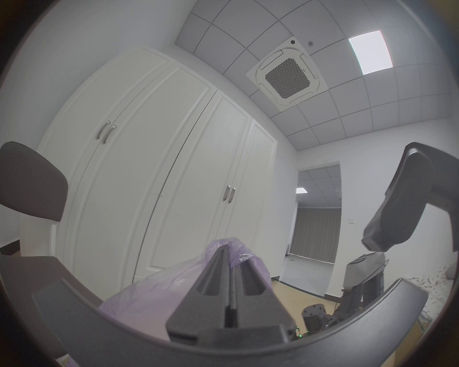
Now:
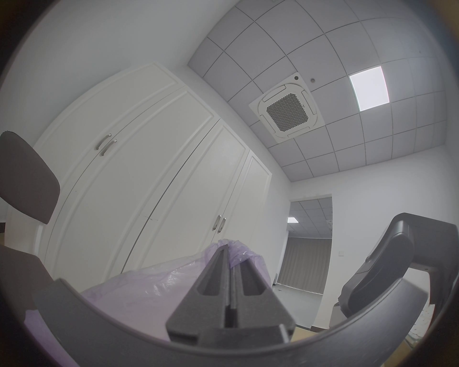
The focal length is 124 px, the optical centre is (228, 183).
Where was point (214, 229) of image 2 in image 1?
[224, 200]
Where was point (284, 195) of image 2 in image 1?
[292, 165]
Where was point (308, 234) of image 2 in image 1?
[318, 204]
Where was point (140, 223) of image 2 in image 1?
[151, 202]
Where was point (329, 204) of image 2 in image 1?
[337, 172]
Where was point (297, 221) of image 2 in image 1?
[306, 191]
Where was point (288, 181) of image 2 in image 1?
[295, 151]
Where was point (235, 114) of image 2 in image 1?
[233, 85]
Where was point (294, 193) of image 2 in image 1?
[302, 162]
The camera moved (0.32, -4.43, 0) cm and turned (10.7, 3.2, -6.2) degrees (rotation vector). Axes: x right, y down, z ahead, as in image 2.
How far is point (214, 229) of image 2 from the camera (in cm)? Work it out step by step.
In image 1: (224, 200)
Lens distortion: small
With the camera's turn undone = (224, 200) rotated by (-10.7, -3.2, 6.2) degrees = (214, 224)
Disparity in y = 224 − 229 = -5 px, too small to triangulate
Depth ≈ 76.4 cm
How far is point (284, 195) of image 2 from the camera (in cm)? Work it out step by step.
In image 1: (292, 165)
Lens distortion: small
With the camera's turn undone = (292, 165) rotated by (-10.7, -3.2, 6.2) degrees = (283, 195)
Disparity in x = 283 − 284 = -1 px, too small to triangulate
Depth ≈ 265.7 cm
